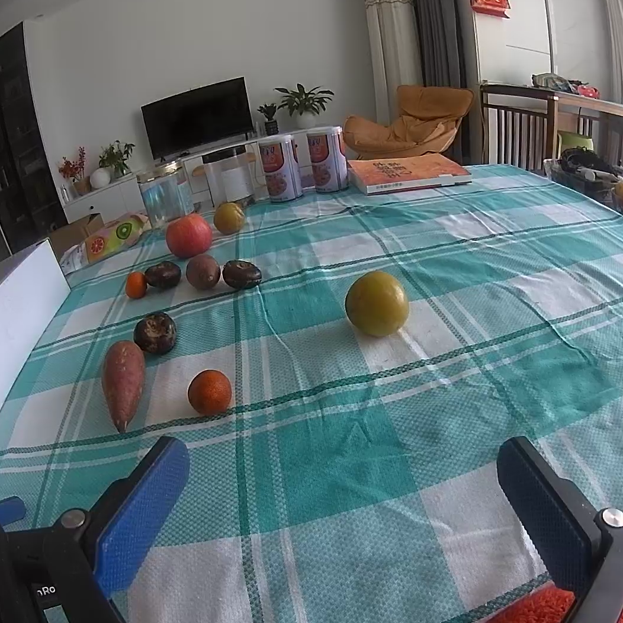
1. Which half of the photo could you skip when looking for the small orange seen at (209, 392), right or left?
Right.
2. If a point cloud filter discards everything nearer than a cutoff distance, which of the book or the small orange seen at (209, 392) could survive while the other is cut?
The book.
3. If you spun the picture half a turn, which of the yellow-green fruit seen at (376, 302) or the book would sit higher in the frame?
The yellow-green fruit.
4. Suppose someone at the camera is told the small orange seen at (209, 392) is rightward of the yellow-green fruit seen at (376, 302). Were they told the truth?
No.
